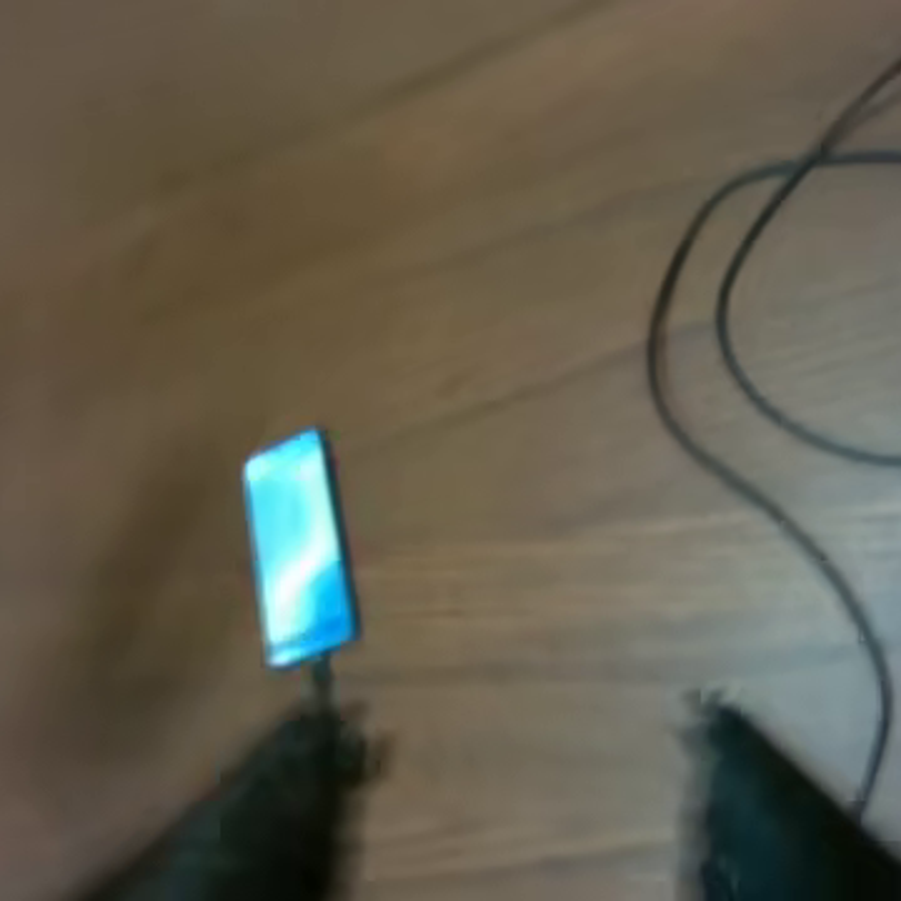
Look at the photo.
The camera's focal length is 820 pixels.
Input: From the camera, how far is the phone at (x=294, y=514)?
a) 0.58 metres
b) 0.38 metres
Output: a
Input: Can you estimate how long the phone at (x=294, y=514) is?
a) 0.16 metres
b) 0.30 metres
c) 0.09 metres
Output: a
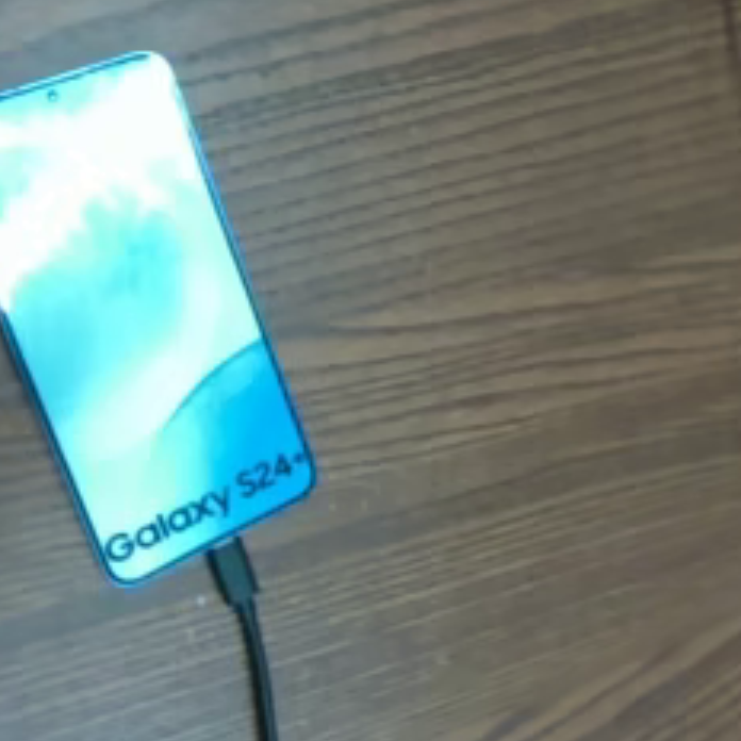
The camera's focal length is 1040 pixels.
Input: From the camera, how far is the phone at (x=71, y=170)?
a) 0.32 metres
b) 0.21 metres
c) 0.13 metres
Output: a
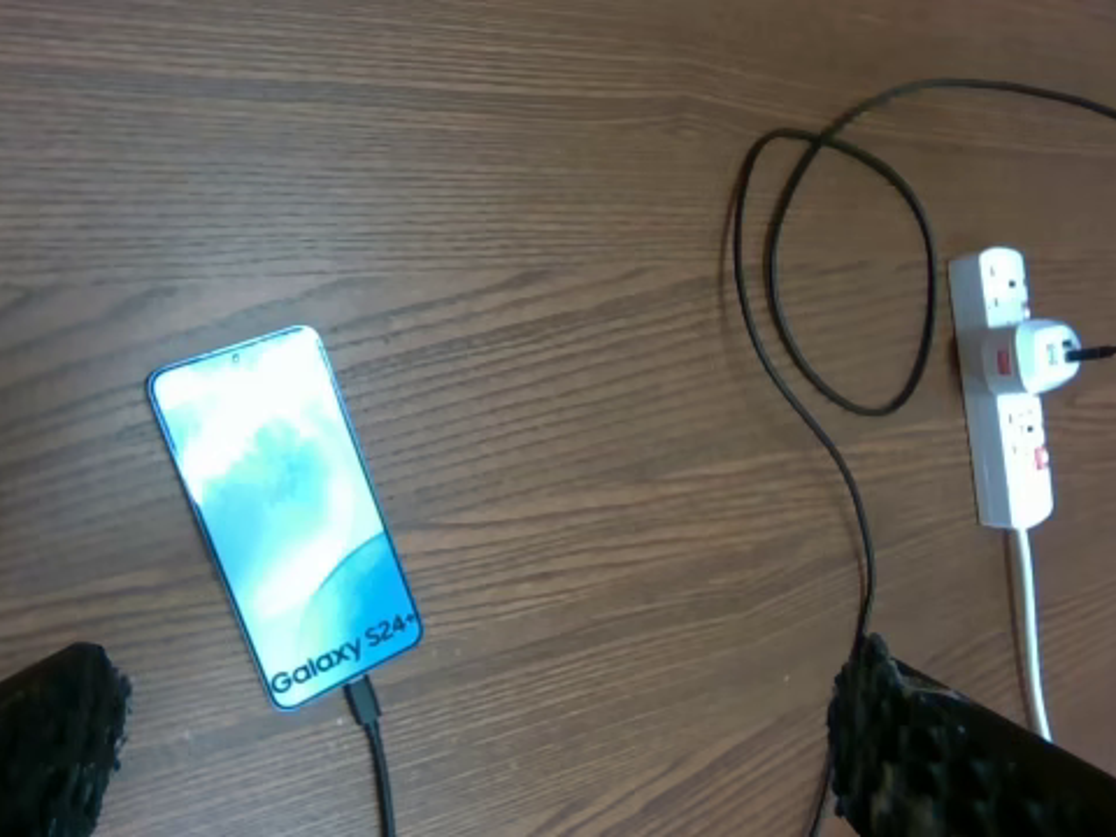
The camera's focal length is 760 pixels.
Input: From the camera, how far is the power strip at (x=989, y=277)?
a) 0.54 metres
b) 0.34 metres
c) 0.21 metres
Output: a
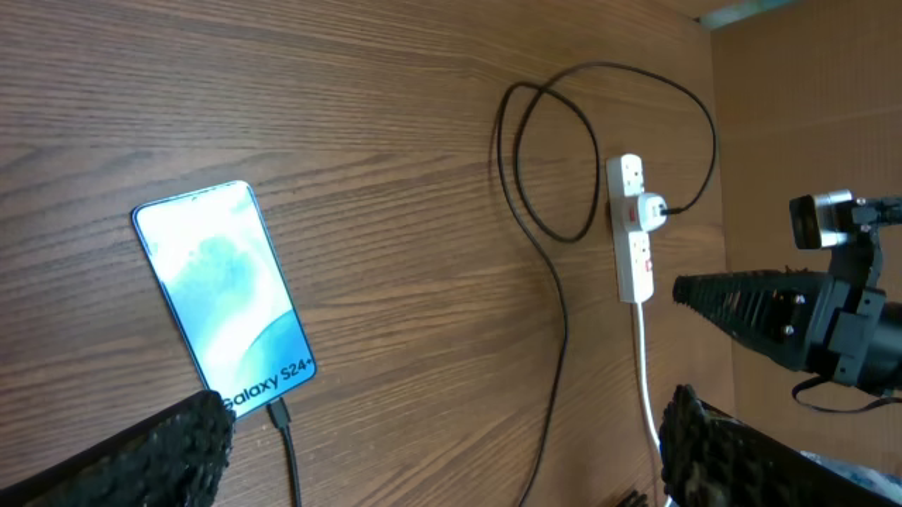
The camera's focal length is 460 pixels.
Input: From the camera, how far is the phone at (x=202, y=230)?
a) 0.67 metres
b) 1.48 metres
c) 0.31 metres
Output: c
